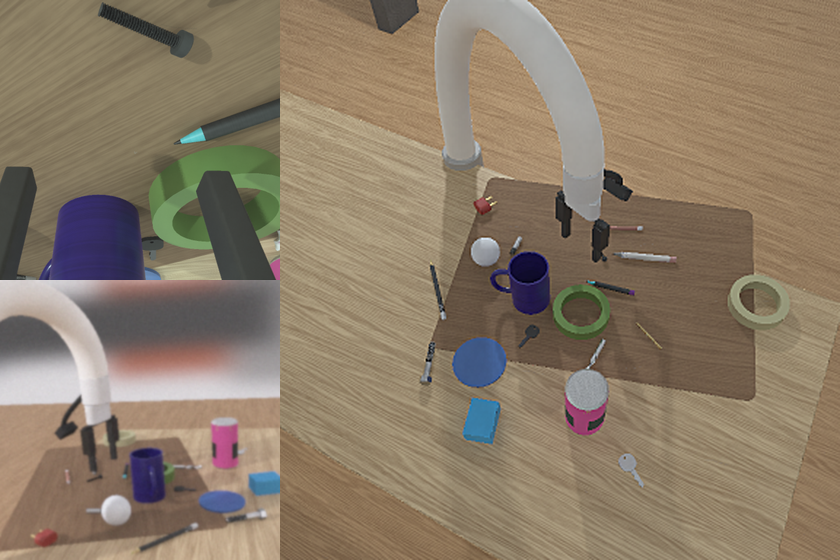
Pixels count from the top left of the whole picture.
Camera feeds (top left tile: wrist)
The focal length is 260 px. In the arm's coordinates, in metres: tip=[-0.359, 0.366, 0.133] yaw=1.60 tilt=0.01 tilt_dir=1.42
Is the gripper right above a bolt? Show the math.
Bolt: at (175, 41)
Going straight down, the gripper lands at: (114, 104)
Error right in the picture ≈ 0.025 m
Error up in the picture ≈ 0.041 m
Picture right, in the arm's axes = (cos(yaw), sin(yaw)) = (cos(1.60), sin(1.60)) = (-0.029, 1.000)
Picture up, in the arm's axes = (-sin(yaw), cos(yaw)) = (-1.000, -0.029)
Move = error right × picture right + error up × picture up = 0.025 × (-0.029, 1.000) + 0.041 × (-1.000, -0.029) = (-0.042, 0.024) m
Target = tip + move = (-0.359, 0.366) + (-0.042, 0.024) = (-0.401, 0.390) m
Distance to move = √((-0.042)² + 0.024²) = 0.048 m
Lined up (within 0.02 m)? 0.048 ≥ 0.02, so no
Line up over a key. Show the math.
Key: at (152, 245)
Going straight down, the gripper lands at: (114, 104)
Error right in the picture ≈ 0.048 m
Error up in the picture ≈ -0.174 m
Picture right, in the arm's axes = (cos(yaw), sin(yaw)) = (cos(1.60), sin(1.60)) = (-0.029, 1.000)
Picture up, in the arm's axes = (-sin(yaw), cos(yaw)) = (-1.000, -0.029)
Move = error right × picture right + error up × picture up = 0.048 × (-0.029, 1.000) + (-0.174) × (-1.000, -0.029) = (0.173, 0.053) m
Target = tip + move = (-0.359, 0.366) + (0.173, 0.053) = (-0.186, 0.419) m
Distance to move = √(0.173² + 0.053²) = 0.181 m
Lined up already (within 0.02 m)? 0.181 ≥ 0.02, so no
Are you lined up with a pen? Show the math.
Pen: at (243, 119)
Going straight down, the gripper lands at: (114, 104)
Error right in the picture ≈ 0.074 m
Error up in the picture ≈ -0.003 m
Picture right, in the arm's axes = (cos(yaw), sin(yaw)) = (cos(1.60), sin(1.60)) = (-0.029, 1.000)
Picture up, in the arm's axes = (-sin(yaw), cos(yaw)) = (-1.000, -0.029)
Move = error right × picture right + error up × picture up = 0.074 × (-0.029, 1.000) + (-0.003) × (-1.000, -0.029) = (0.001, 0.074) m
Target = tip + move = (-0.359, 0.366) + (0.001, 0.074) = (-0.358, 0.440) m
Distance to move = √(0.001² + 0.074²) = 0.074 m
Lined up (within 0.02 m)? 0.074 ≥ 0.02, so no
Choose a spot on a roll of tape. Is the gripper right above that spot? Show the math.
Roll of tape: at (244, 174)
Going straight down, the gripper lands at: (114, 104)
Error right in the picture ≈ 0.080 m
Error up in the picture ≈ -0.032 m
Picture right, in the arm's axes = (cos(yaw), sin(yaw)) = (cos(1.60), sin(1.60)) = (-0.029, 1.000)
Picture up, in the arm's axes = (-sin(yaw), cos(yaw)) = (-1.000, -0.029)
Move = error right × picture right + error up × picture up = 0.080 × (-0.029, 1.000) + (-0.032) × (-1.000, -0.029) = (0.030, 0.081) m
Target = tip + move = (-0.359, 0.366) + (0.030, 0.081) = (-0.329, 0.447) m
Distance to move = √(0.030² + 0.081²) = 0.086 m
Lined up (within 0.02 m)? 0.086 ≥ 0.02, so no
